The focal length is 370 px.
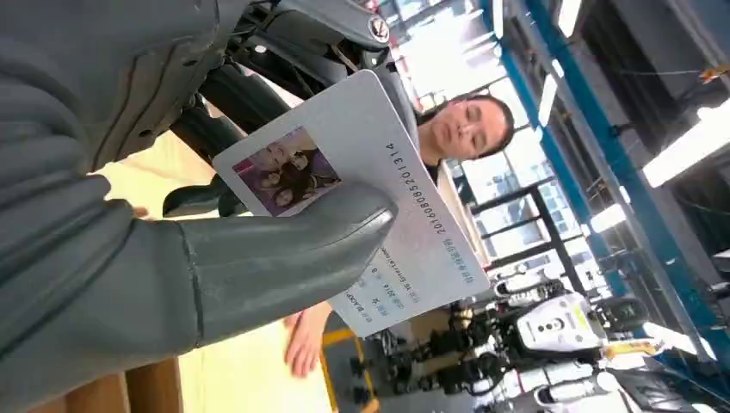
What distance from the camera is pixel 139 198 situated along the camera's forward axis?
45.8cm

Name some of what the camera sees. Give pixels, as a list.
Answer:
- card (403,227)

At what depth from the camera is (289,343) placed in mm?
663
